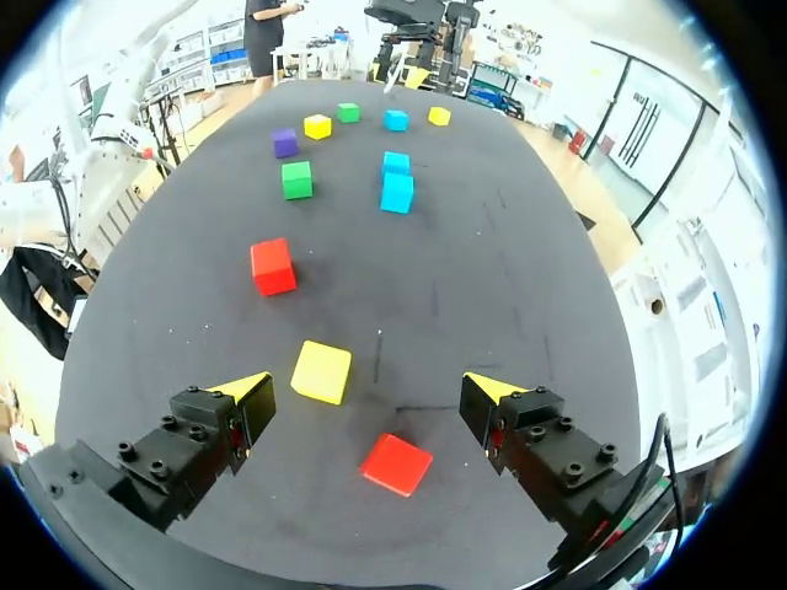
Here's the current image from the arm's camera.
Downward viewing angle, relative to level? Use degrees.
58
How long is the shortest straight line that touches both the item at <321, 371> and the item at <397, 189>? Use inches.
6.4
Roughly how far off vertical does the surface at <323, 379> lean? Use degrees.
89
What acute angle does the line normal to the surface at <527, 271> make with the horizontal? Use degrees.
90
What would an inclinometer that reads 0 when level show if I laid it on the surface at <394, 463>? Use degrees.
2
